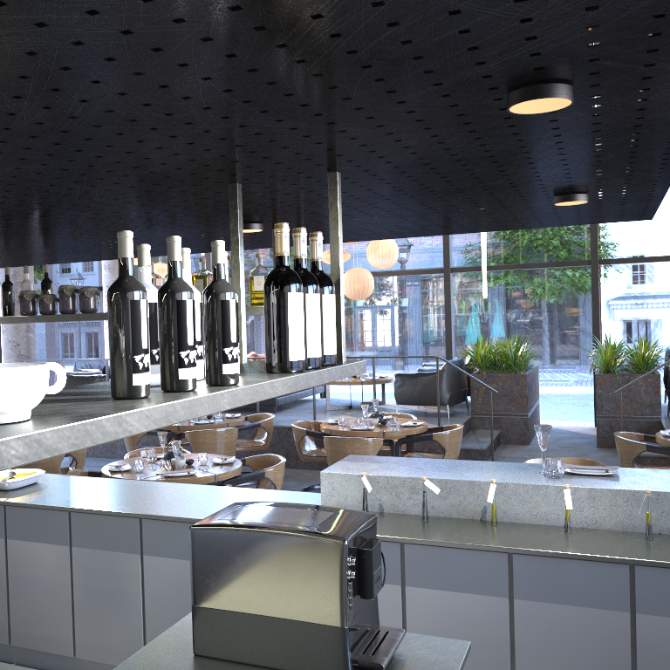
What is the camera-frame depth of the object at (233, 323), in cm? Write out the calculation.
Opposite edges: (232, 283), (229, 376)
Actual size parallel to the image plane ≈ 22.6 cm
Apparent size = √((232 − 229)² + (376 − 283)²) = 93 px
Focal length ≈ 770 px
Distance from the camera = focal length × actual size / apparent size = 770 × 22.6 / 93 = 187.1 cm
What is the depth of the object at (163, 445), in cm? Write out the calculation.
Opposite edges: (157, 431), (162, 456)
Actual size parallel to the image plane ≈ 21.4 cm
Apparent size = √((162 − 157)² + (456 − 431)²) = 25 px
Distance from the camera = focal length × actual size / apparent size = 770 × 21.4 / 25 = 659.1 cm
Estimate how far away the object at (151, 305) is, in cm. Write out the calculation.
Opposite edges: (140, 244), (158, 385)
Actual size parallel to the image plane ≈ 30.9 cm
Apparent size = √((158 − 140)² + (385 − 244)²) = 142 px
Distance from the camera = focal length × actual size / apparent size = 770 × 30.9 / 142 = 167.6 cm
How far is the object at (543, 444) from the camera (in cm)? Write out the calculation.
Opposite edges: (538, 424), (546, 473)
Actual size parallel to the image plane ≈ 23.7 cm
Apparent size = √((546 − 538)² + (473 − 424)²) = 50 px
Distance from the camera = focal length × actual size / apparent size = 770 × 23.7 / 50 = 365.0 cm
